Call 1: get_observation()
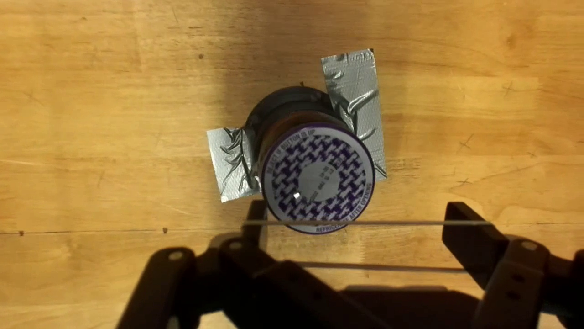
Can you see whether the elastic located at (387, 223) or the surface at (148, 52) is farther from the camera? Comparing the surface at (148, 52) and the elastic located at (387, 223), the more distant object is the elastic located at (387, 223).
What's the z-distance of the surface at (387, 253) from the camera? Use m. The camera is separated from the surface at (387, 253) by 0.351 m.
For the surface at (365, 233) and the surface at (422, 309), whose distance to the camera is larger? From the camera's viewpoint, the farther of the surface at (365, 233) and the surface at (422, 309) is the surface at (365, 233).
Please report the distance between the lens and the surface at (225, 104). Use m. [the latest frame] The surface at (225, 104) sits 0.306 m from the camera.
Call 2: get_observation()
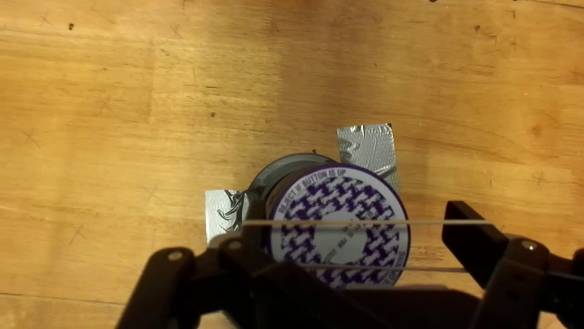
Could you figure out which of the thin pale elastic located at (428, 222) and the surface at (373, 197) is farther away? From the camera's viewpoint, the farther of the thin pale elastic located at (428, 222) and the surface at (373, 197) is the thin pale elastic located at (428, 222).
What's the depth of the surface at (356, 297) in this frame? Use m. The camera's distance to the surface at (356, 297) comes out to 0.090 m.
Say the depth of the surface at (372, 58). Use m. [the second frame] The camera sees the surface at (372, 58) at a depth of 0.294 m.
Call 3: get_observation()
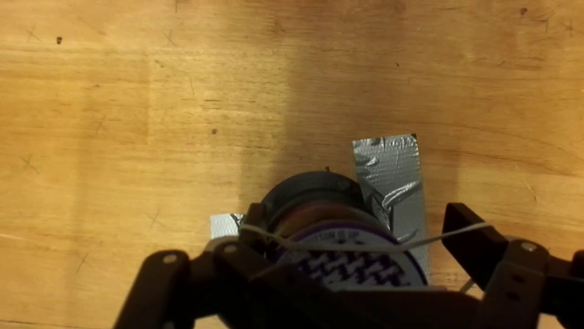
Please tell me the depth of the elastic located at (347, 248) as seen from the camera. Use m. The camera sees the elastic located at (347, 248) at a depth of 0.137 m.
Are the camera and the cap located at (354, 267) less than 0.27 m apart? yes
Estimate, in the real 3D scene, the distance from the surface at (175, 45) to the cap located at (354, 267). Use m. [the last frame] A string stretched from the surface at (175, 45) to the cap located at (354, 267) would measure 0.216 m.
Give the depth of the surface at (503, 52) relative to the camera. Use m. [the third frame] In camera coordinates, the surface at (503, 52) has a depth of 0.247 m.
